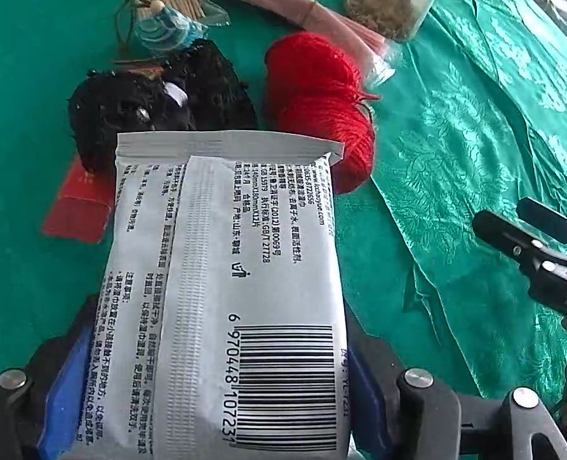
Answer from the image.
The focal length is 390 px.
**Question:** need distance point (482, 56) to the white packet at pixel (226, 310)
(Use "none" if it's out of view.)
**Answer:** 43.9 centimetres

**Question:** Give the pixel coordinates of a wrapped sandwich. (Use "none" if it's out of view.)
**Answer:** none

